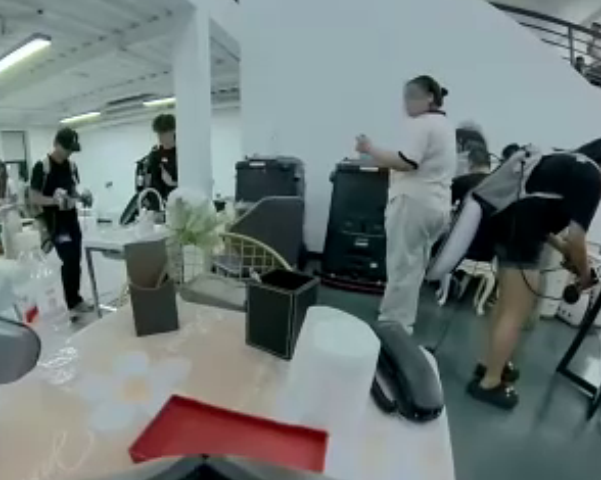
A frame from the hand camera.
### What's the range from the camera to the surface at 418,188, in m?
Approx. 1.756 m.

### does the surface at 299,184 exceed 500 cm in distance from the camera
No.

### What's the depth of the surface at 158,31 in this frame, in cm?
Approx. 261.0 cm.

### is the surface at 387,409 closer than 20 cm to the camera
No.

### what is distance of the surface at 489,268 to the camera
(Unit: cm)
Approx. 248.7 cm.

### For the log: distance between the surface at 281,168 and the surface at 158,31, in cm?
Approx. 186.1 cm.

